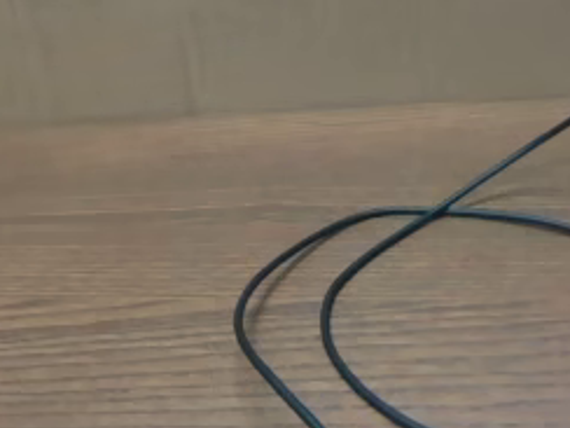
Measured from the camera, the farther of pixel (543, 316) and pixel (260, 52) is pixel (260, 52).
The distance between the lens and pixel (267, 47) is 61.8 centimetres.
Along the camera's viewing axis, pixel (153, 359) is 39.2 centimetres out.
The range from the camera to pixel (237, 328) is 39.1 centimetres.
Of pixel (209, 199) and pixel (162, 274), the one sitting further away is pixel (209, 199).
